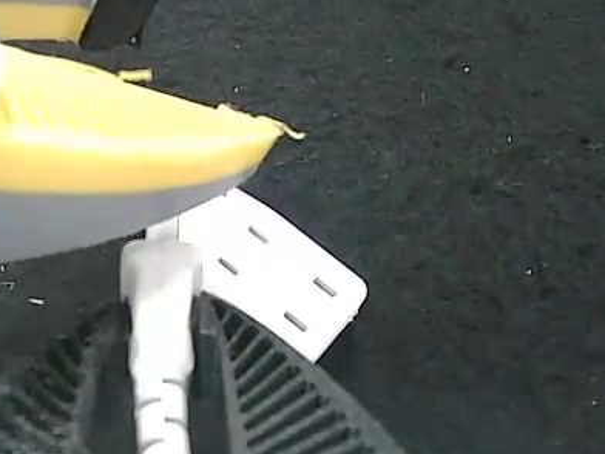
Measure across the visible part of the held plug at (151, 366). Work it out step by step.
Actual span ~ 1.1 cm
Edges: (128, 366), (193, 366)
Span in the image = 193 - 128 = 65 px
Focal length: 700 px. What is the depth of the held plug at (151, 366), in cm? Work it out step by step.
Distance from the camera = focal length * actual span / span in the image = 700 * 1.1 / 65 = 11.8 cm
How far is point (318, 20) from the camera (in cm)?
23.8
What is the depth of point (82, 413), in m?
0.099
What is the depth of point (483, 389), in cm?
18.0
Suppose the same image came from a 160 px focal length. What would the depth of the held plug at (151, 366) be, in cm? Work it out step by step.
Distance from the camera = focal length * actual span / span in the image = 160 * 1.1 / 65 = 2.7 cm
